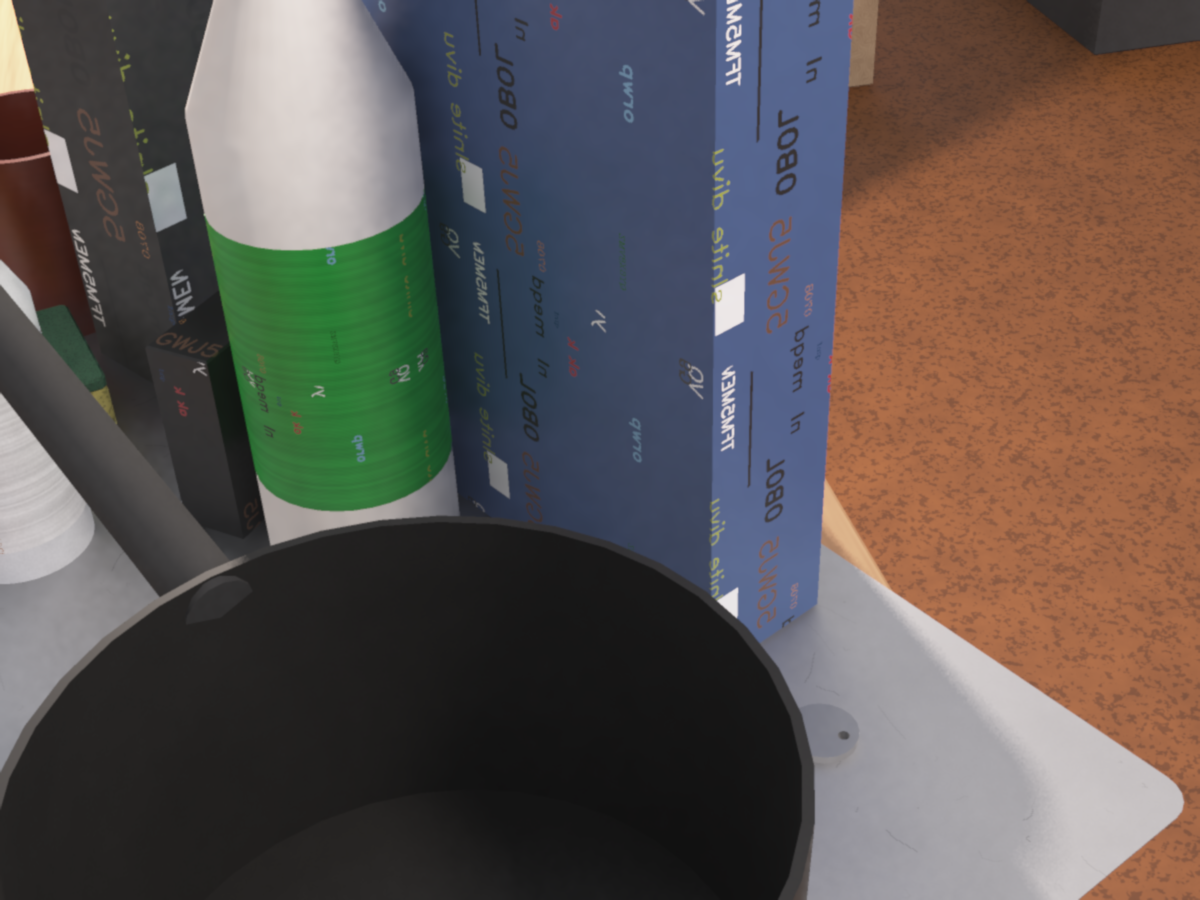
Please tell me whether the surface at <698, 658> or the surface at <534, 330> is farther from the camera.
the surface at <534, 330>
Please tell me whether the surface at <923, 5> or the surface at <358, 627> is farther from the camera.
the surface at <923, 5>
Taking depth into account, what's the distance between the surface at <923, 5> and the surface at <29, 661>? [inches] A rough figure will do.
111 inches
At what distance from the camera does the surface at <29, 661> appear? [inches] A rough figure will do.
24 inches
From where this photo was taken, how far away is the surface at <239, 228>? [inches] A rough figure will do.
21 inches
